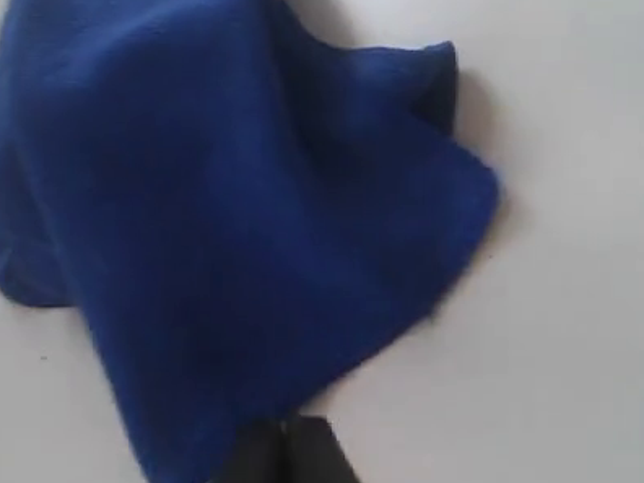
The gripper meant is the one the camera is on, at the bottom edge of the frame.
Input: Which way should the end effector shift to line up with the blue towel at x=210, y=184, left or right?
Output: left
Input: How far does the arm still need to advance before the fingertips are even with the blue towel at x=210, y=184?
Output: roughly 147mm
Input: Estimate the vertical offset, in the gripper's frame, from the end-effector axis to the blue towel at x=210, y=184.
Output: 5mm up
